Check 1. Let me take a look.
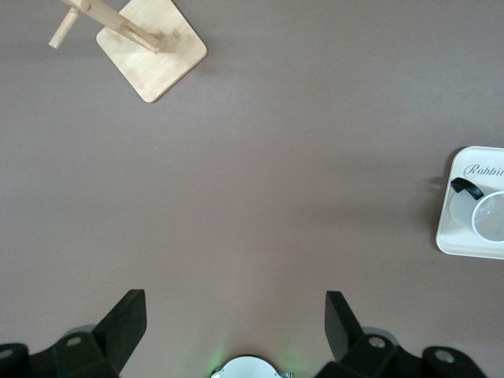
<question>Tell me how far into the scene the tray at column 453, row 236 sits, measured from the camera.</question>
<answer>616 millimeters</answer>
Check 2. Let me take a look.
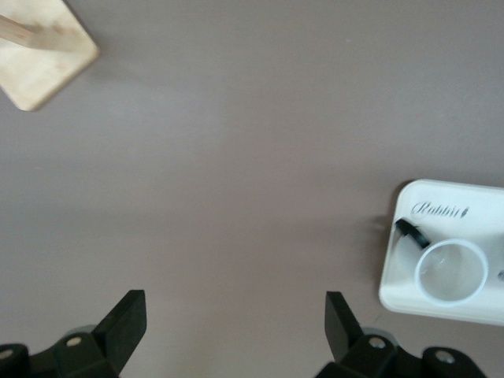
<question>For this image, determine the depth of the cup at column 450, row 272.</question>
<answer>483 millimeters</answer>
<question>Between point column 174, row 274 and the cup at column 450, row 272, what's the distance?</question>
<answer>452 millimeters</answer>
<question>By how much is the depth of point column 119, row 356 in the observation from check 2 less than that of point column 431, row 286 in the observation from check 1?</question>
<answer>525 millimeters</answer>
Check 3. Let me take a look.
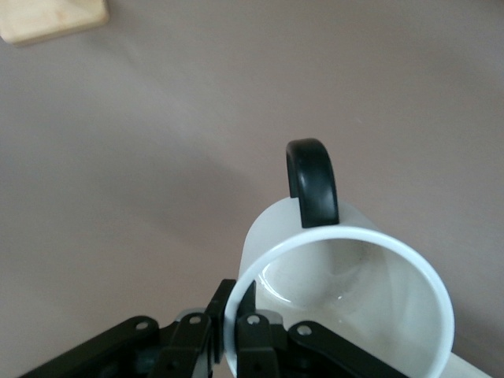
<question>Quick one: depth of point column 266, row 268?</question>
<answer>205 millimeters</answer>
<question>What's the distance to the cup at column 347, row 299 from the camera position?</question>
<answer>201 millimeters</answer>
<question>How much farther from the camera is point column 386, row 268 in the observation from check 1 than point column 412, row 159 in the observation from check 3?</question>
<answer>260 millimeters</answer>
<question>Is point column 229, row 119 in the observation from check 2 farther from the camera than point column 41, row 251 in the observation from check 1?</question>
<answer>no</answer>
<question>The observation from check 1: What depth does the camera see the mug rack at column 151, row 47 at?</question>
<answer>530 millimeters</answer>
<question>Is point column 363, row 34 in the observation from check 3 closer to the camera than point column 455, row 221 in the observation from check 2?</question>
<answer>yes</answer>
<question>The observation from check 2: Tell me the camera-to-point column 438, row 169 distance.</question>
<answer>473 millimeters</answer>
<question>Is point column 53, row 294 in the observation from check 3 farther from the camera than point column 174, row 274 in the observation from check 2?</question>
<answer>no</answer>
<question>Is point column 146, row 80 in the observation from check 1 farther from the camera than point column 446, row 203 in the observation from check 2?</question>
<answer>yes</answer>
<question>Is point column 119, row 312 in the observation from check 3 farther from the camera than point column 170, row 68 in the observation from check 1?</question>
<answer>no</answer>
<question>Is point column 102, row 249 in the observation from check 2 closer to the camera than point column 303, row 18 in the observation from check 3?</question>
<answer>no</answer>
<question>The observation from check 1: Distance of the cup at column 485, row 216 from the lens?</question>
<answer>605 millimeters</answer>
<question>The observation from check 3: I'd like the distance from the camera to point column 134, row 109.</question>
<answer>429 millimeters</answer>
